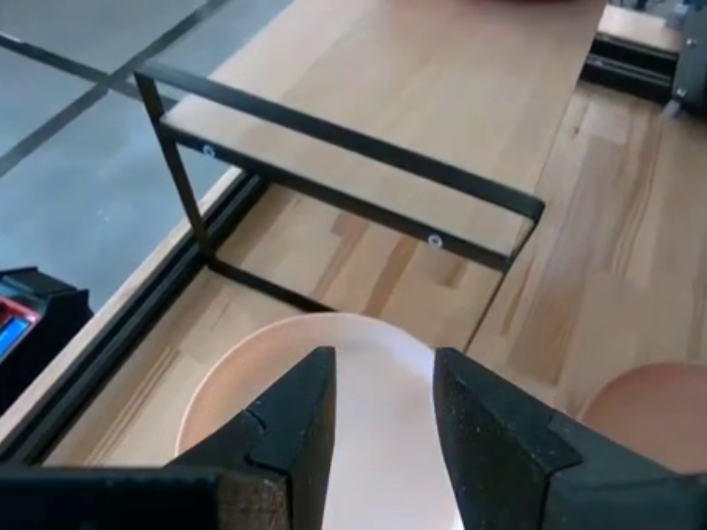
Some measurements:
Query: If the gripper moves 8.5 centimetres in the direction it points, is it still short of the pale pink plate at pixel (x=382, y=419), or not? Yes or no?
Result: Yes.
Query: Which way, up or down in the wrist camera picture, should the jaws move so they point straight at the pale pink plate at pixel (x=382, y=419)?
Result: down
